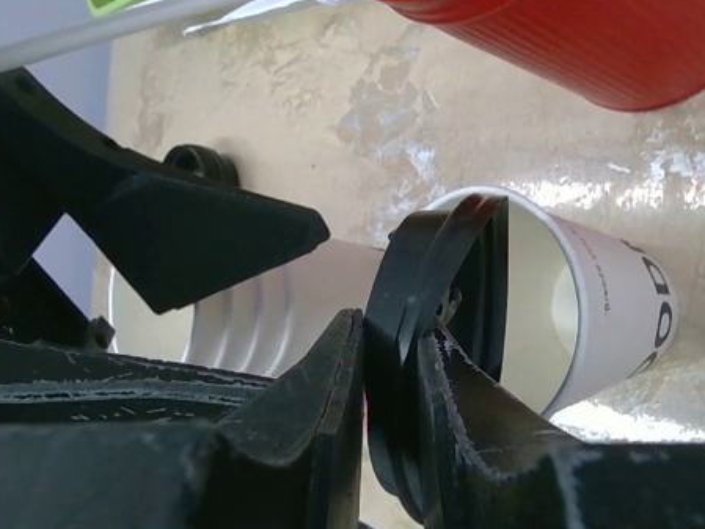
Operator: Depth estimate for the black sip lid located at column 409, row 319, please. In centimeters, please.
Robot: 12.5 cm.
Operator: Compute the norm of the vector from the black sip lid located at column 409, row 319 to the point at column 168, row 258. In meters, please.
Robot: 0.132 m.
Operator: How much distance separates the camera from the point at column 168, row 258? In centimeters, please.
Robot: 23.0 cm.
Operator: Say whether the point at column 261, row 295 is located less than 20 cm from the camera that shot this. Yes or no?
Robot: No.
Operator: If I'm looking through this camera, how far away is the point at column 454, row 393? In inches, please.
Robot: 3.6 in.
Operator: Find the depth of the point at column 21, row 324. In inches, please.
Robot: 8.2 in.
